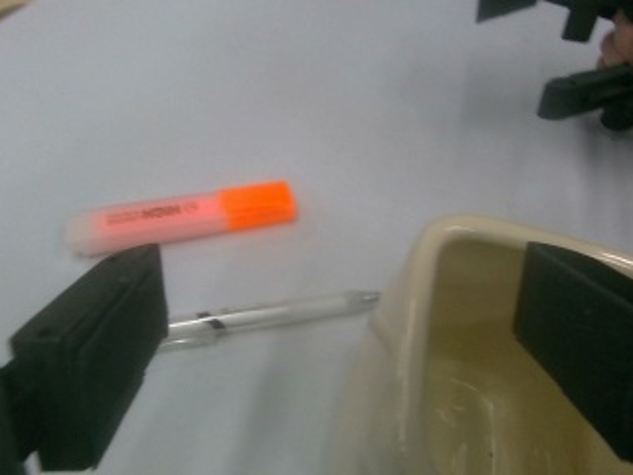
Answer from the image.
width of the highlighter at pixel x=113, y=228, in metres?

I'd estimate 0.02 m.

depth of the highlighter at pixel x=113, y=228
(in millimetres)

Somewhere near 217 mm.

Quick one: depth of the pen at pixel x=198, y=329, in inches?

Close to 8 in.

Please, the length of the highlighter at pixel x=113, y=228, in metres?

close to 0.12 m

